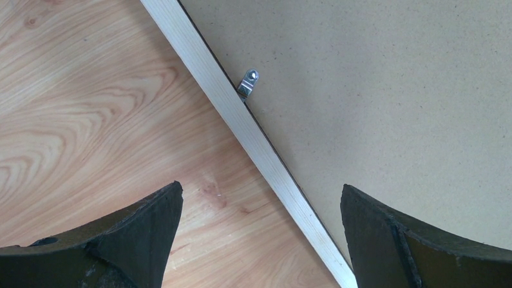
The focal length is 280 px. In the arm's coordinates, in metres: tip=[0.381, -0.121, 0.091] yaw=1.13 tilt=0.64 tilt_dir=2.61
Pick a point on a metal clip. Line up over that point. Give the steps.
Metal clip: at (247, 83)
Spot straight below the gripper: (254, 162)
Gap right in the picture ≈ -0.005 m
Gap up in the picture ≈ 0.055 m
Picture right, in the arm's axes = (cos(yaw), sin(yaw)) = (cos(1.13), sin(1.13)) = (0.427, 0.904)
Picture up, in the arm's axes = (-sin(yaw), cos(yaw)) = (-0.904, 0.427)
Move = gap right * picture right + gap up * picture up = -0.005 * (0.427, 0.904) + 0.055 * (-0.904, 0.427) = (-0.052, 0.019) m
New position = tip + move = (0.381, -0.121) + (-0.052, 0.019) = (0.329, -0.102) m
Length of the move = sqrt((-0.052)^2 + 0.019^2) = 0.055 m
Lined up before the move (within 0.02 m)? 0.055 >= 0.02, so no
